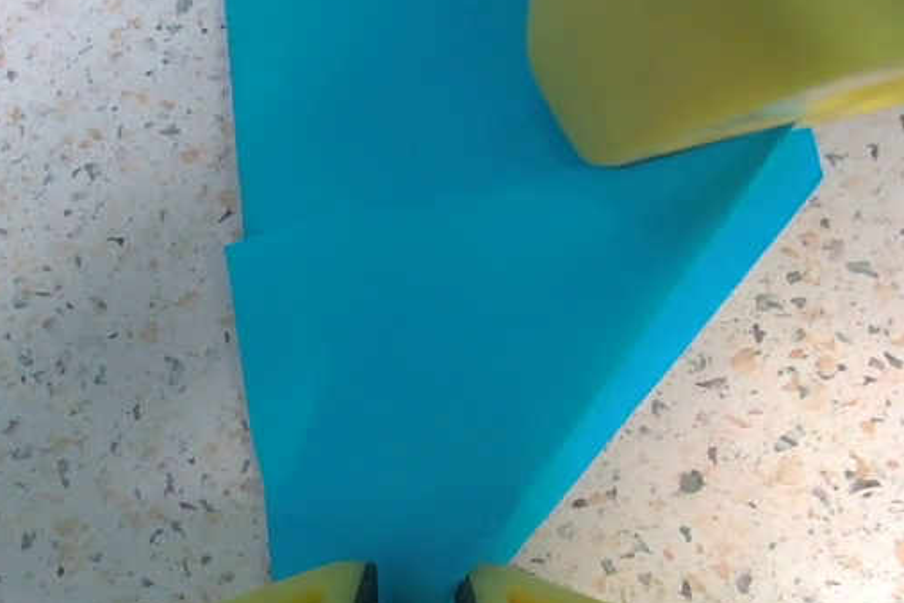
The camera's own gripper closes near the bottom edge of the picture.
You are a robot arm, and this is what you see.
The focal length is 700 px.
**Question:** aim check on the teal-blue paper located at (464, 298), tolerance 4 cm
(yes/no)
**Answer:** yes

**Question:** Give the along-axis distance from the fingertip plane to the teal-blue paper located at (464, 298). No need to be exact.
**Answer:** ~4 cm

